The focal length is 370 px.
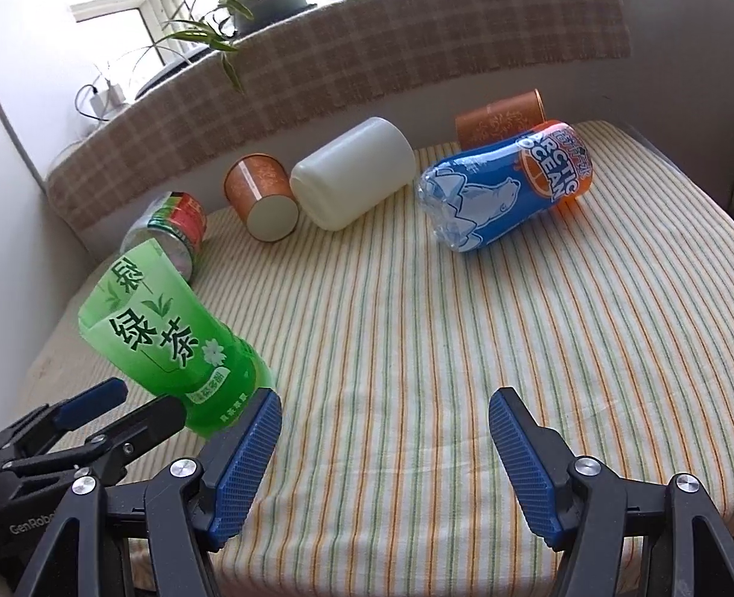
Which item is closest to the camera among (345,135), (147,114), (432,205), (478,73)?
(432,205)

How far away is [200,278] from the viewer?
35.1 centimetres

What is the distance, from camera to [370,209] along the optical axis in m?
0.33

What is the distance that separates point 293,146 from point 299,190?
17.6 cm

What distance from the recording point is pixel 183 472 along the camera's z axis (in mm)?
69

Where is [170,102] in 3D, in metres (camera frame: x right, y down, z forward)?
(-0.261, -0.255, 0.388)

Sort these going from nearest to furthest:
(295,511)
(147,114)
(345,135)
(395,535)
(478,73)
1. (395,535)
2. (295,511)
3. (345,135)
4. (478,73)
5. (147,114)

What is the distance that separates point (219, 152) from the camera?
446 mm

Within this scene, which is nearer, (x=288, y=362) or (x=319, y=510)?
(x=319, y=510)

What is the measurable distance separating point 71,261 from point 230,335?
597 mm

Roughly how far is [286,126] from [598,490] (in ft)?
1.53

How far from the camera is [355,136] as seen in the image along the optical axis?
0.29 m

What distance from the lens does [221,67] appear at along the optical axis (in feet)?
1.19

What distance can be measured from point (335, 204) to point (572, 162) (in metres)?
0.18

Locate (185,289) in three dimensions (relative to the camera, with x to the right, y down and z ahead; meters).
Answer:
(-0.085, -0.004, 0.159)

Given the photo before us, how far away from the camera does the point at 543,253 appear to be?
232mm

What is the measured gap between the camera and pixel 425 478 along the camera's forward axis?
160 mm

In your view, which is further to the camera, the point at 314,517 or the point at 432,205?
the point at 432,205

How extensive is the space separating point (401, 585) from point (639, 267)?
0.757 feet

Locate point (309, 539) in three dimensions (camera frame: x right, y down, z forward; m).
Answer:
(-0.029, 0.118, 0.153)

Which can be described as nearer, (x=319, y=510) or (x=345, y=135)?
(x=319, y=510)

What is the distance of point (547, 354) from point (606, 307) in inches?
2.00

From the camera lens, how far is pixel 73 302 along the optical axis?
460mm
